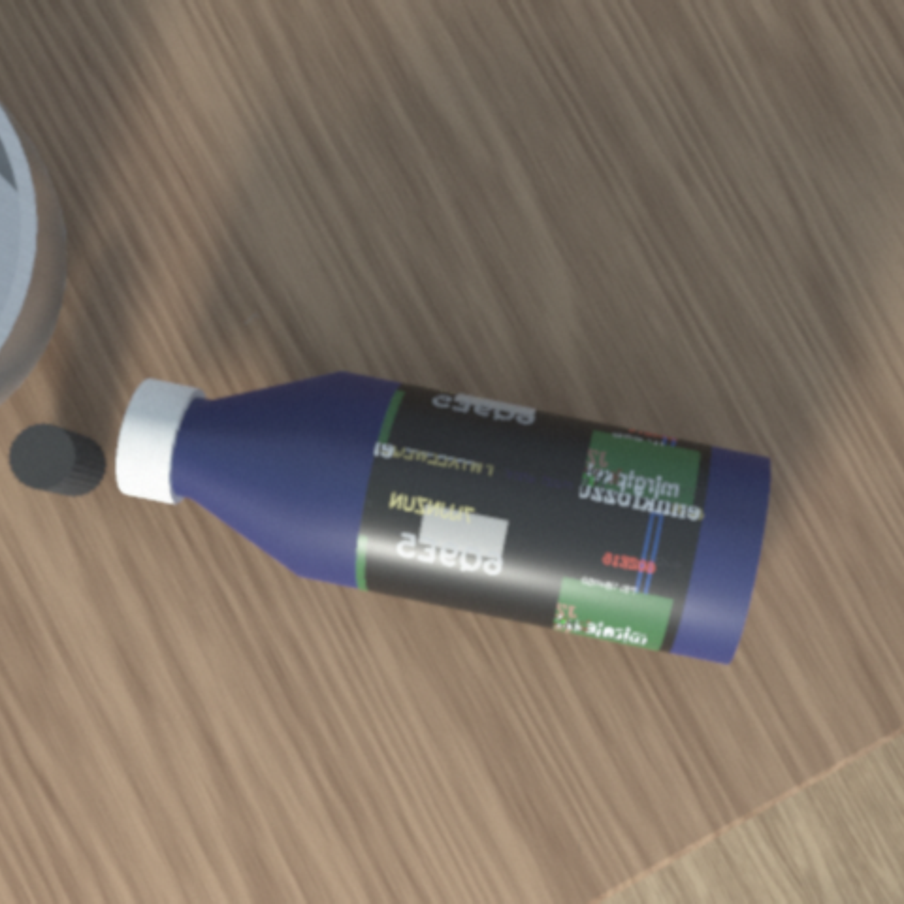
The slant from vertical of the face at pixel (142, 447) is 77 degrees.
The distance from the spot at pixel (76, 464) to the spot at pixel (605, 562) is 14 cm.
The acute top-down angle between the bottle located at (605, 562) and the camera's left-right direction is 12 degrees.
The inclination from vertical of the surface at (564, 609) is 37 degrees.
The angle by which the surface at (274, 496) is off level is 32 degrees.
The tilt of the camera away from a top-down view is 7 degrees.
